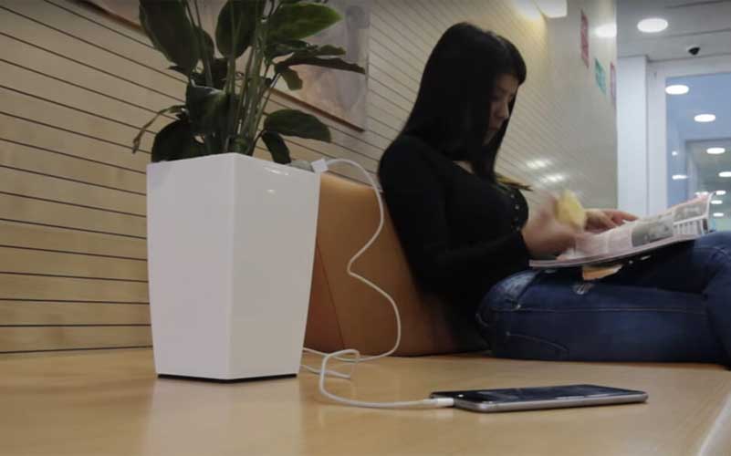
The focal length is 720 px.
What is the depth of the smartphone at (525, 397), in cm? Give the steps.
Opposite edges: (453, 402), (646, 393)
True size parallel to the image plane: about 20.9 cm
Apparent size = sqrt((646 - 453)^2 + (402 - 393)^2) = 193 px
Depth = focal length * true size / apparent size = 720 * 20.9 / 193 = 78.0 cm
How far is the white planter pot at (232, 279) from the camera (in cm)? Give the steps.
Opposite edges: (229, 152), (229, 380)
True size parallel to the image plane: about 29.9 cm
Apparent size = 380 - 152 = 228 px
Depth = focal length * true size / apparent size = 720 * 29.9 / 228 = 94.4 cm
